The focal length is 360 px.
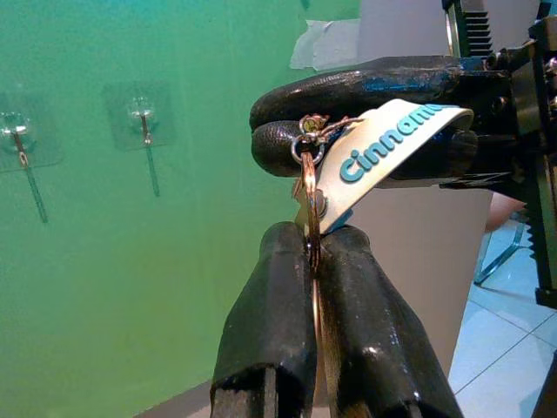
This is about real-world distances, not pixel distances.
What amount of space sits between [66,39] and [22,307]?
0.768 ft

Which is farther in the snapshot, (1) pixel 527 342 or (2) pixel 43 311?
(1) pixel 527 342

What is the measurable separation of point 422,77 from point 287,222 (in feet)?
0.194

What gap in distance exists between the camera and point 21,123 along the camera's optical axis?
26.9 centimetres

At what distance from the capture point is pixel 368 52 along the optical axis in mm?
419

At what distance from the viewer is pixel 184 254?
380 mm

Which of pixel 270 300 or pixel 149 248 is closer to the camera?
pixel 270 300

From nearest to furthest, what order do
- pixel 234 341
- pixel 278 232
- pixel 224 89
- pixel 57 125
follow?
pixel 234 341 < pixel 278 232 < pixel 57 125 < pixel 224 89

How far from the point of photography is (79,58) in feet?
0.897

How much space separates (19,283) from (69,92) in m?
0.172

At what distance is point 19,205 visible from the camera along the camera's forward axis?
28.7 centimetres

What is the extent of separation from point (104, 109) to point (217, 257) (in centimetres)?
19.2

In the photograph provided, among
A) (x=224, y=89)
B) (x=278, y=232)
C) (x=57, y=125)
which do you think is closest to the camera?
(x=278, y=232)

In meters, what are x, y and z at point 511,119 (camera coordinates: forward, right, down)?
(0.112, 0.073, -0.029)

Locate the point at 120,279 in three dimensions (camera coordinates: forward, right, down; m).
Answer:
(0.353, -0.163, 0.070)

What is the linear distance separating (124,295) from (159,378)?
0.424 feet

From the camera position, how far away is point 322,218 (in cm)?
9.4

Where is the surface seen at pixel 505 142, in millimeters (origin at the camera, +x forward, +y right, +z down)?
(111, 71, -22)

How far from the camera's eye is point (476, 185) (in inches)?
5.15

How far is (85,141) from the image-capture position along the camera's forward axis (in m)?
0.296

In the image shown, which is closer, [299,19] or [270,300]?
[270,300]

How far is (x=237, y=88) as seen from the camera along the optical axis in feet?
1.139

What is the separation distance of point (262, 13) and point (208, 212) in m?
0.205
